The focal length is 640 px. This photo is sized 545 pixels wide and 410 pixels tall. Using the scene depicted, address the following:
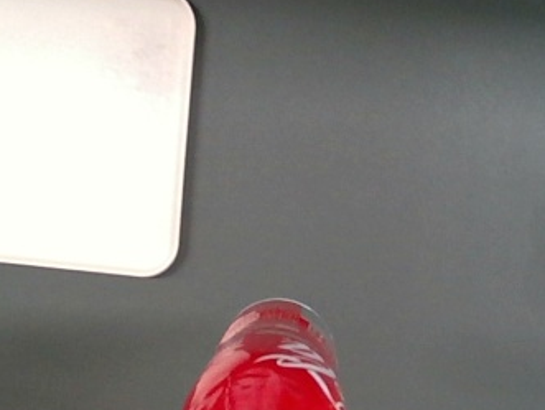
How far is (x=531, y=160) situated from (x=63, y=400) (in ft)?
1.681

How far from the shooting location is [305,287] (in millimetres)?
610

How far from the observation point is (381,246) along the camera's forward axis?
60.6 cm

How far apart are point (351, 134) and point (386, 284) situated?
14.7 centimetres

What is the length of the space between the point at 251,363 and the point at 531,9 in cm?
52.2

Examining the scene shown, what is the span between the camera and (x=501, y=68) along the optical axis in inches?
23.36

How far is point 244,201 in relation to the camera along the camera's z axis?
608 mm

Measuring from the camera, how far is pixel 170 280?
0.614m

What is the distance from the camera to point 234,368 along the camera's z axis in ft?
0.615

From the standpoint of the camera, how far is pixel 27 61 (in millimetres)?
606

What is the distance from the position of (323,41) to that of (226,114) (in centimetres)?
11.2

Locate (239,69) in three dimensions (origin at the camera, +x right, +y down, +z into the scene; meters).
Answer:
(-0.030, -0.125, 0.601)

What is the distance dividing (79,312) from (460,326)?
372 mm

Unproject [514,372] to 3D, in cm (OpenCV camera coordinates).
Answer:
(23.8, 16.6, 60.9)

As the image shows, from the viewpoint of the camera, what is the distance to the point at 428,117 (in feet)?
1.962

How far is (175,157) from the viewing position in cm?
60.7

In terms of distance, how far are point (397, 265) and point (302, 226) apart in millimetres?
99

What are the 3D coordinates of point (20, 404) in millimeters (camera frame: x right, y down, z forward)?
(-253, 200, 627)
